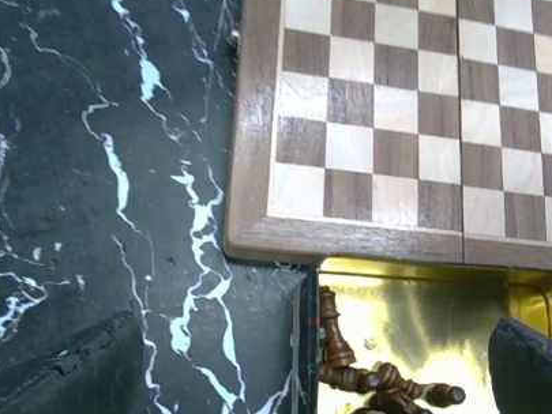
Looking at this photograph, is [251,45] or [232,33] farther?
[232,33]

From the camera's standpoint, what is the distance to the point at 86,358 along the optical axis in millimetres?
114

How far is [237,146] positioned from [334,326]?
119 mm

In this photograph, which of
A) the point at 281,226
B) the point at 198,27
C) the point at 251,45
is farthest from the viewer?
the point at 198,27

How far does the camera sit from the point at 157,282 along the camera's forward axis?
34.4 centimetres

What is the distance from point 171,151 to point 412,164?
14.8cm

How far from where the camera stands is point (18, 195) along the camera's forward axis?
0.348m

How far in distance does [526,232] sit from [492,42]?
0.135m

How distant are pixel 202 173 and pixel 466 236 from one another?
167 mm

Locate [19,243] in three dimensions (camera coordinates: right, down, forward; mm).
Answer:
(-142, 21, 340)

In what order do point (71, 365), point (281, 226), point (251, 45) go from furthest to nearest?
point (251, 45) → point (281, 226) → point (71, 365)

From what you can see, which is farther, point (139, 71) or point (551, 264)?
point (139, 71)

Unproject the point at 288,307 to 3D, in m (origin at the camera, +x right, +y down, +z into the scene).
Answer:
(0.008, 0.060, 0.350)

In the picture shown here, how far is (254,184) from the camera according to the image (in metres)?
0.345

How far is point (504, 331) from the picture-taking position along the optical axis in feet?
0.436

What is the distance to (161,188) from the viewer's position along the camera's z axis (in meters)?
0.362

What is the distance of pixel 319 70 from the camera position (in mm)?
376

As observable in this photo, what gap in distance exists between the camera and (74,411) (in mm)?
108

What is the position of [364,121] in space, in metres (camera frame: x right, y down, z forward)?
(0.056, -0.052, 0.369)

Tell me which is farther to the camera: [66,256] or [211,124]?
[211,124]

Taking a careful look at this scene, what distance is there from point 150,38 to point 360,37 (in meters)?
0.134

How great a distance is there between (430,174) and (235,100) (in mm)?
128

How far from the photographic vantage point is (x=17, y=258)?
337 millimetres
